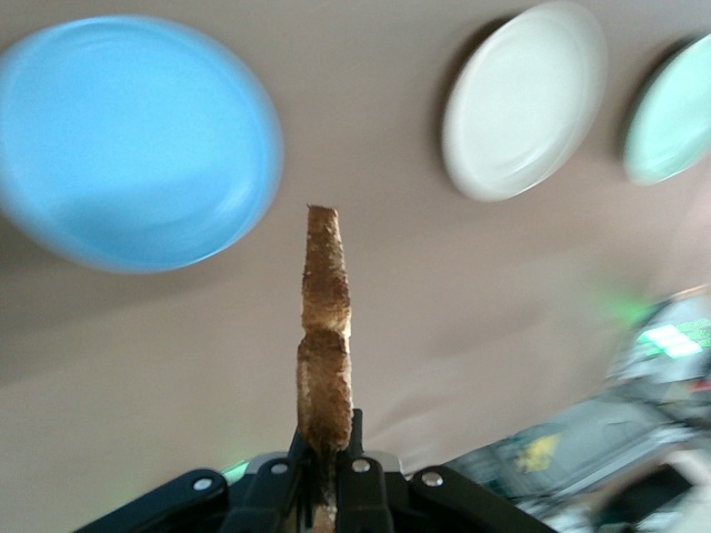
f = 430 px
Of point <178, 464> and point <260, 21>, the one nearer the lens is point <260, 21>.
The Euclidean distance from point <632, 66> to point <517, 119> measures 19.0 cm.
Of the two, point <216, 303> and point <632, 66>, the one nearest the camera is point <216, 303>.
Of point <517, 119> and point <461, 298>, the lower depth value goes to point <517, 119>.
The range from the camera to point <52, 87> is 29.7 cm.
